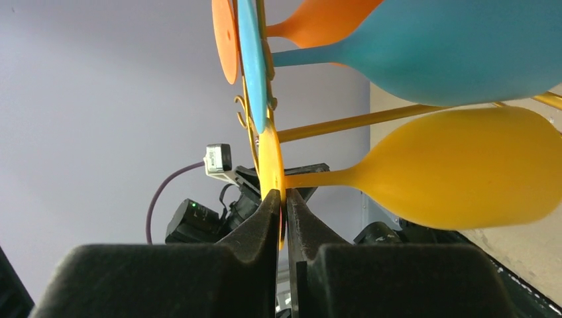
### Which one is more in the foreground, the surface at (295, 28) or the surface at (215, 138)?
The surface at (295, 28)

### Between the surface at (278, 195) and the surface at (66, 114), what's closest to the camera?
The surface at (278, 195)

### Let me know the depth of the surface at (152, 53).
Approx. 59.3 cm

### In this picture, how far from the camera is the surface at (54, 201)?
Approx. 65.3 cm

### Range to the surface at (164, 118)?
Approx. 64.5 cm

### I'm wondering how far the surface at (152, 53) is from the surface at (164, 118).
Approx. 13.7 cm

